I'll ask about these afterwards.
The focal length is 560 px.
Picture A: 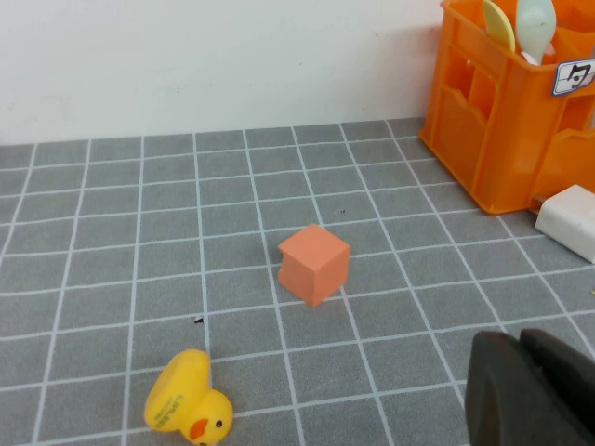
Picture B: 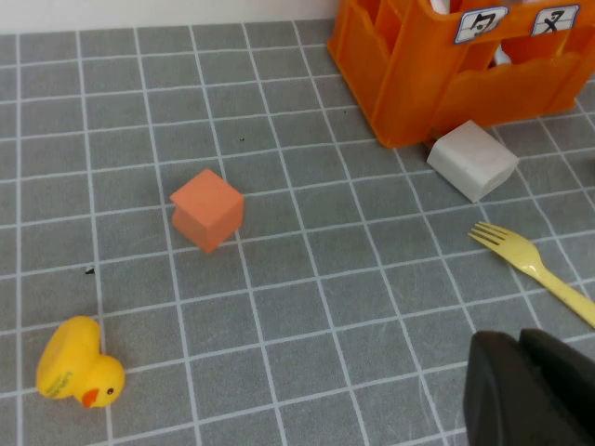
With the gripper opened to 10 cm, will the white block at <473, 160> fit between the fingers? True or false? True.
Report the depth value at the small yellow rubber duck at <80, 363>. Around 31 cm.
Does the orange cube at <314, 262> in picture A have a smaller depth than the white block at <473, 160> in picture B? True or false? True.
